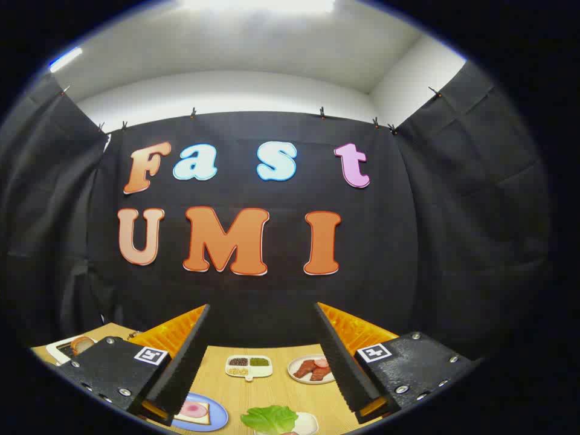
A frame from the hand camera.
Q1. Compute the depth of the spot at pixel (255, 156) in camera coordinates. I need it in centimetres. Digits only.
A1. 88.2

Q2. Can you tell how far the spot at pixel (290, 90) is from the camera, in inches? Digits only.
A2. 69.1

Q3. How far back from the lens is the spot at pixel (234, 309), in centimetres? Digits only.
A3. 72.3

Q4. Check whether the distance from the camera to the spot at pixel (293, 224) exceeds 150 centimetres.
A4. Nope.

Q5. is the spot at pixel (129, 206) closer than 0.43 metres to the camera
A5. Nope.

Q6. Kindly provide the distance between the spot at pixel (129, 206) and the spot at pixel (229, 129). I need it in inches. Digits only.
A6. 27.3

